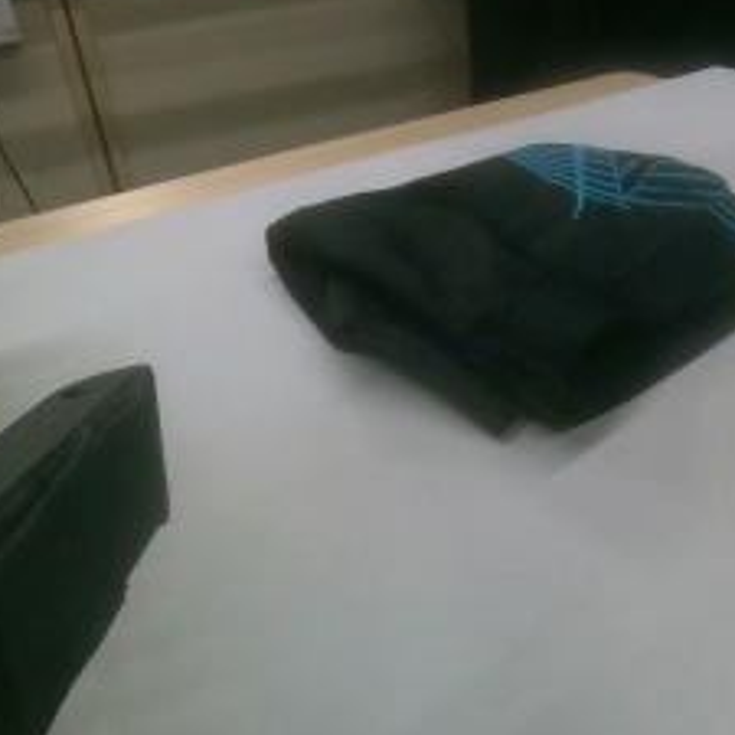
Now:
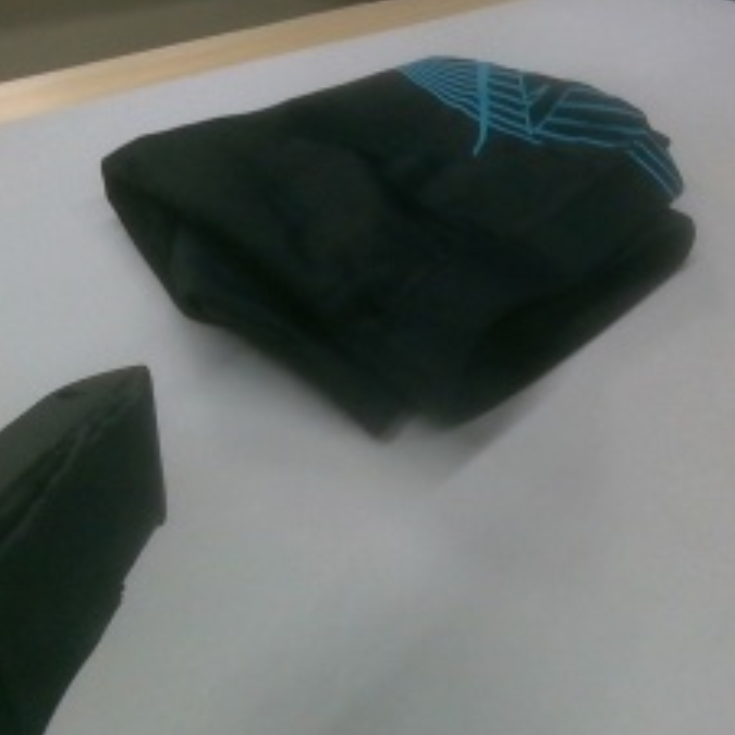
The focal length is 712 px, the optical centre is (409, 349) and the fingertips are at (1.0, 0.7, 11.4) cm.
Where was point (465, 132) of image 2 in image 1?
[565, 201]
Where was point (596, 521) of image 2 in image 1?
[690, 507]
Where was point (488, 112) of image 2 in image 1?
[584, 185]
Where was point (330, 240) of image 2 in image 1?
[457, 280]
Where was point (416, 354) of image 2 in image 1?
[531, 364]
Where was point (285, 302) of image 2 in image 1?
[421, 328]
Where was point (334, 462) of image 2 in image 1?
[461, 457]
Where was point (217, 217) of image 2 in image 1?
[362, 264]
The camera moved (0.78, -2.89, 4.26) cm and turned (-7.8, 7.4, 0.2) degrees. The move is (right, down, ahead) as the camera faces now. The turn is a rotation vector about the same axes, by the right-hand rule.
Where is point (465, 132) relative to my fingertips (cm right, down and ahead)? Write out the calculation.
Match in image 1: (565, 201)
Lens distortion: small
Without the rotation = (565, 201) rotated by (7.8, -7.4, -0.2) degrees = (474, 100)
Parallax in y = 100 - 132 = -32 px
Pixels from centre = 100 - 349 = -249 px
Depth = (focal length · move down - pixels from centre · move ahead) / parallax = (712 · (-2.89) - (-249) · 4.26) / (-32) = (-2057.68 - (-1060.74)) / (-32) = -996.94 / (-32) = 31.2 cm
Right of the camera = (x - centre x) · depth / focal length = (465 - 409) · 31.2 / 712 = 2.5 cm
Down from the camera = (y - centre y) · depth / focal length = (132 - 349) · 31.2 / 712 = -9.5 cm
From the fingertips = (right, down, depth) - fingertips = (2.5, -9.5, 31.2) - (1.0, 0.7, 11.4) = (1.5, -10.2, 19.8) cm
Between the fingers? no
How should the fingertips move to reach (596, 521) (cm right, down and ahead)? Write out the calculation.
Match in image 1: (690, 507)
Lens distortion: small
Without the rotation = (690, 507) rotated by (7.8, -7.4, -0.2) degrees = (584, 403)
Parallax in y = 403 - 521 = -118 px
Pixels from centre = 403 - 349 = 54 px
Depth = (focal length · move down - pixels from centre · move ahead) / parallax = (712 · (-2.89) - 54 · 4.26) / (-118) = (-2057.68 - 230.04) / (-118) = -2287.72 / (-118) = 19.4 cm
Right of the camera = (x - centre x) · depth / focal length = (596 - 409) · 19.4 / 712 = 5.1 cm
Down from the camera = (y - centre y) · depth / focal length = (521 - 349) · 19.4 / 712 = 4.7 cm
From the fingertips = (right, down, depth) - fingertips = (5.1, 4.7, 19.4) - (1.0, 0.7, 11.4) = (4.1, 4.0, 8.0) cm
Between the fingers? no
